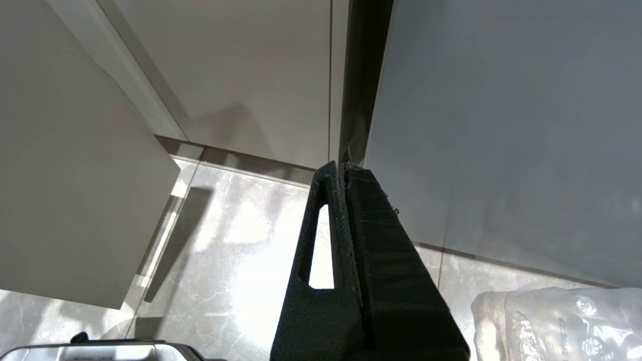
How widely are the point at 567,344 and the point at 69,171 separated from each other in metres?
0.803

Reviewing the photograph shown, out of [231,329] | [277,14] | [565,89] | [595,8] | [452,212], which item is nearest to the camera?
[595,8]

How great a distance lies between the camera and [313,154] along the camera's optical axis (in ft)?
2.317

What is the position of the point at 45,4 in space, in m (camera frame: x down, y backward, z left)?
(-0.193, -0.390, 0.302)

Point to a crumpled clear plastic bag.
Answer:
(573,335)

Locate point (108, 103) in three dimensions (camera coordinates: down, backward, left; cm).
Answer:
(-11.2, -51.8, 30.9)

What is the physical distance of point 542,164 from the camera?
412 mm

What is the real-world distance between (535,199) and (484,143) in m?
0.153

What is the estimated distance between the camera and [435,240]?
0.749 metres

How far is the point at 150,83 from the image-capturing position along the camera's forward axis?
1.975ft

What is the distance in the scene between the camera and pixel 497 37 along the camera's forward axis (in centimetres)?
28.2

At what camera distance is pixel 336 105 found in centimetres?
55.1

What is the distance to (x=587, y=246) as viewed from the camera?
0.583 metres

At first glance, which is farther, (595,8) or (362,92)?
(362,92)

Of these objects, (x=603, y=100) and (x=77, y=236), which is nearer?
(x=603, y=100)

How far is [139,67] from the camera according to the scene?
0.569 m

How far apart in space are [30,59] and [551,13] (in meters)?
0.494

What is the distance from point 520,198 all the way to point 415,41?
0.309m
